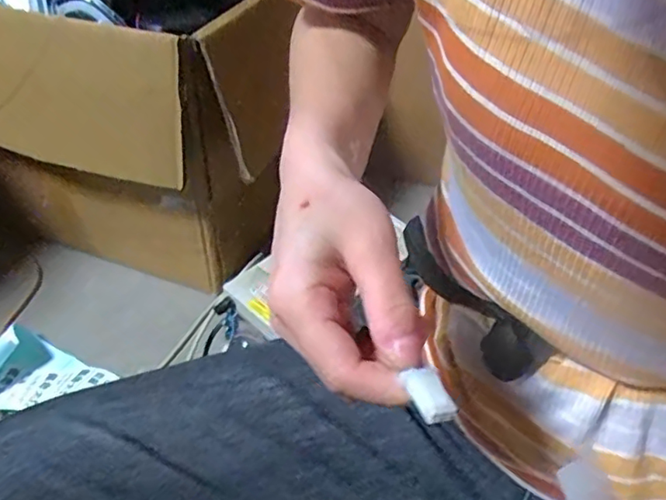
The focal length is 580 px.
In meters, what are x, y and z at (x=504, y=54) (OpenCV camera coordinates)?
(0.069, -0.079, 0.233)

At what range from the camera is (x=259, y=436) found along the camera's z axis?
0.393 m

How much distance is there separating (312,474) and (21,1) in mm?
808

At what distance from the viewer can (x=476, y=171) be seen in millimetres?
281

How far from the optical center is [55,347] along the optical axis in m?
0.906

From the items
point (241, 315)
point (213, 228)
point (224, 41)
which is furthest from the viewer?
point (213, 228)

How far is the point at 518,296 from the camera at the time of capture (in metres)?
0.313

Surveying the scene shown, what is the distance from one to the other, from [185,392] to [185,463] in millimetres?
47

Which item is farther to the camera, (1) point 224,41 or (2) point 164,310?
(2) point 164,310

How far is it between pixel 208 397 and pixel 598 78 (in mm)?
310

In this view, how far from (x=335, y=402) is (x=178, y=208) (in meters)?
0.582

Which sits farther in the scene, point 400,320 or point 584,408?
point 584,408

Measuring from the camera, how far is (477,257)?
0.331m

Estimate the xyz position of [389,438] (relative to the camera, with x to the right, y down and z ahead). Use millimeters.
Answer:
(40, 133, 409)

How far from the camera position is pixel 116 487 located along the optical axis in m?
0.371

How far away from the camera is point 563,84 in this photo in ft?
0.727

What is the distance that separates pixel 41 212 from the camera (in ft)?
3.430

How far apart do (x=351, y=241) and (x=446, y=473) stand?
25.7 centimetres

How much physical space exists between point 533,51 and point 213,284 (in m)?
0.828

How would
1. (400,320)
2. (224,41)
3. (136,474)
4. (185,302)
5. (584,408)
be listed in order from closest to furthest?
(400,320) → (584,408) → (136,474) → (224,41) → (185,302)

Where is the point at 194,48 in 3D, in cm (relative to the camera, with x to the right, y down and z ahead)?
(-16.5, -24.1, 69.1)

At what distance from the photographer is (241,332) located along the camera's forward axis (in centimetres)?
81.4

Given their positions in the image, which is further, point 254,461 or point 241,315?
point 241,315
